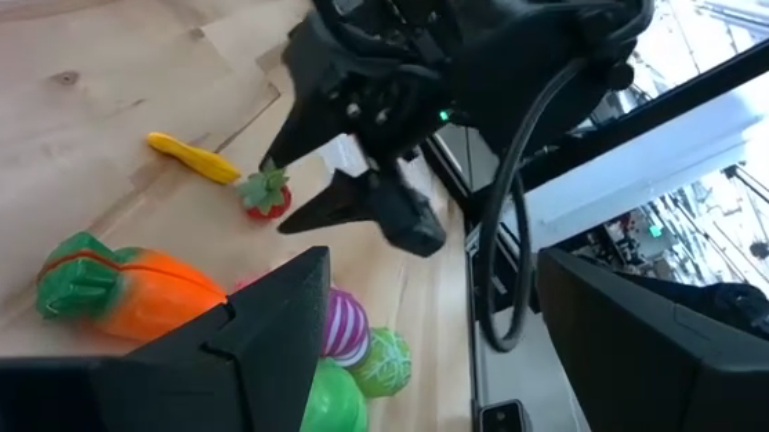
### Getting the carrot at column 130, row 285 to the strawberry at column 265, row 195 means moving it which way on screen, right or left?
right

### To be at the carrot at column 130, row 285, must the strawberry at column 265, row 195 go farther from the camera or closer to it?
closer

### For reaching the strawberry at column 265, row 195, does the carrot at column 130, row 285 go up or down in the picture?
up

